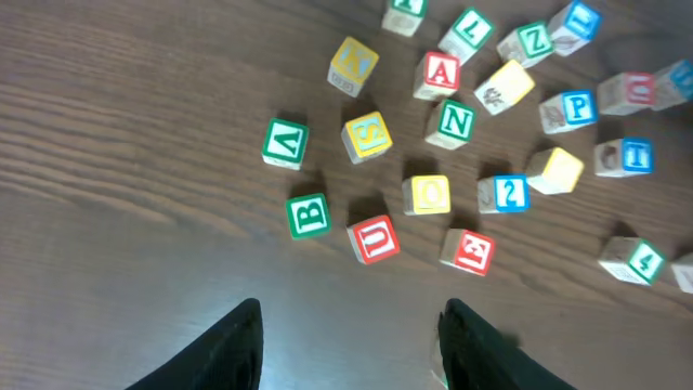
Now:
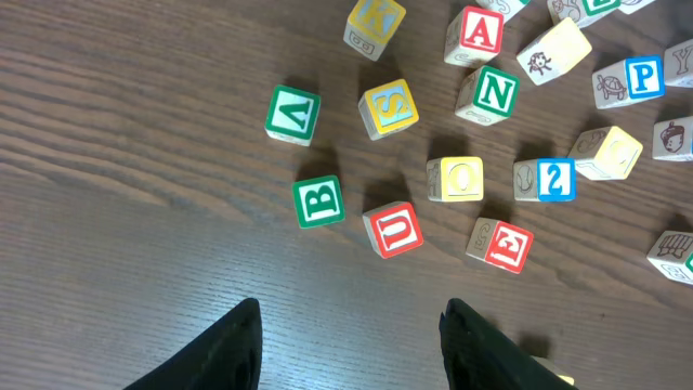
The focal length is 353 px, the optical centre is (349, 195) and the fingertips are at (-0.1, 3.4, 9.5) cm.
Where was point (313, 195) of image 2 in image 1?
[303, 211]
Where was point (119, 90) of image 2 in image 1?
[135, 124]
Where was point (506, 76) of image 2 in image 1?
[464, 108]
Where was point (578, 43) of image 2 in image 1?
[523, 80]
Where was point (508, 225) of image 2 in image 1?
[472, 233]
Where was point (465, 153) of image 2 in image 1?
[433, 172]
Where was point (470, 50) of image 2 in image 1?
[433, 87]
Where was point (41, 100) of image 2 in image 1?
[67, 134]
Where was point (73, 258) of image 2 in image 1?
[89, 271]
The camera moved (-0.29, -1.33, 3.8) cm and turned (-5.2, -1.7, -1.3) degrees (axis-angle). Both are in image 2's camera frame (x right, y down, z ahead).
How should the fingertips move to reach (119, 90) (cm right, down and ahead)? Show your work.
Match in image 1: (135, 124)
Lens distortion: small
Without the rotation = (135, 124) rotated by (5.2, 1.7, 1.3) degrees = (146, 87)
Parallax in x = 146 - 119 = 27 px
Pixels from centre = 146 - 349 = -203 px
Depth = (focal length * move right - pixels from centre * move ahead) / parallax = (353 * (-0.29) - (-203) * 3.8) / 27 = (-102.37 - (-771.4)) / 27 = 669.03 / 27 = 24.8 cm
Right of the camera: about -16.3 cm
Down from the camera: about -7.5 cm
Offset = (right, down, depth) - fingertips = (-16.3, -7.5, 24.8) - (-0.1, 3.4, 9.5) = (-16.2, -10.9, 15.3) cm
Between the fingers? no
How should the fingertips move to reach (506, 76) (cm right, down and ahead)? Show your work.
Match in image 1: (464, 108)
Lens distortion: small
Without the rotation = (464, 108) rotated by (5.2, 1.7, 1.3) degrees = (481, 75)
Parallax in x = 481 - 506 = -25 px
Pixels from centre = 481 - 349 = 132 px
Depth = (focal length * move right - pixels from centre * move ahead) / parallax = (353 * (-0.29) - 132 * 3.8) / (-25) = (-102.37 - 501.6) / (-25) = -603.97 / (-25) = 24.2 cm
Right of the camera = (x - centre x) * depth / focal length = (506 - 349) * 24.2 / 353 = 10.8 cm
Down from the camera = (y - centre y) * depth / focal length = (76 - 195) * 24.2 / 353 = -8.2 cm
Offset = (right, down, depth) - fingertips = (10.8, -8.2, 24.2) - (-0.1, 3.4, 9.5) = (10.9, -11.6, 14.7) cm
Between the fingers? no
